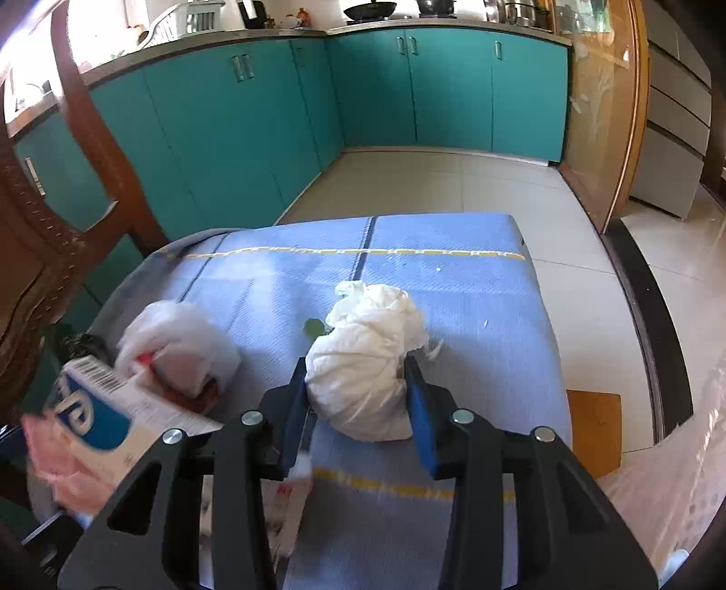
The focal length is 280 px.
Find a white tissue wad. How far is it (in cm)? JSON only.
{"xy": [356, 385], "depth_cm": 9.7}
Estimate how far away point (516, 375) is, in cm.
12.4
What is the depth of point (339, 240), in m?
0.23
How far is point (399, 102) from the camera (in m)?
1.18
